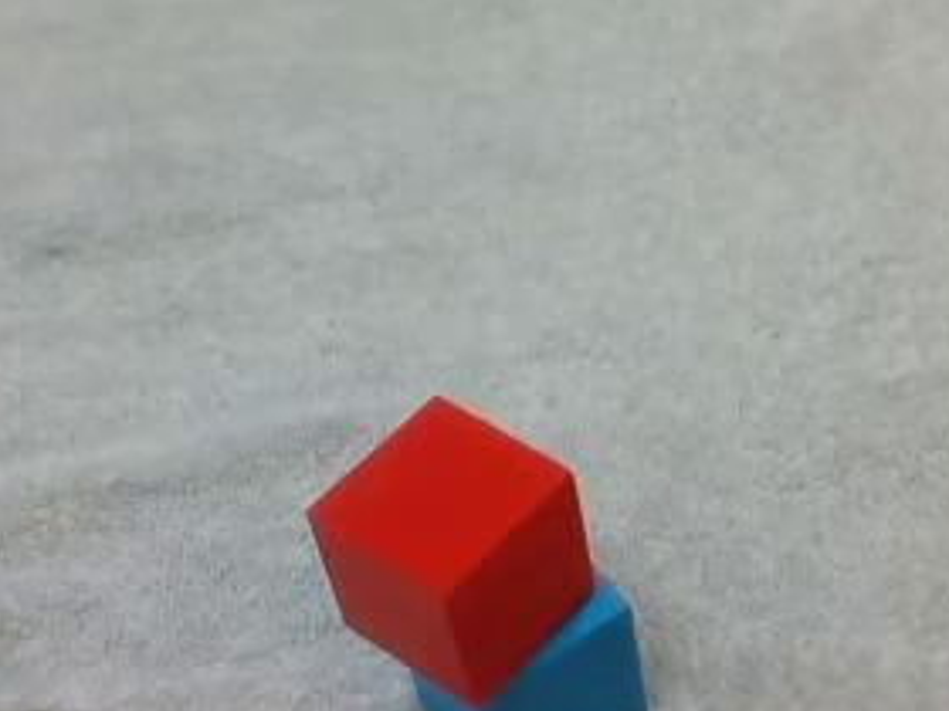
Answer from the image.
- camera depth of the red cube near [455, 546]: 15.6 in
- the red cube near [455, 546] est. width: 2.0 in
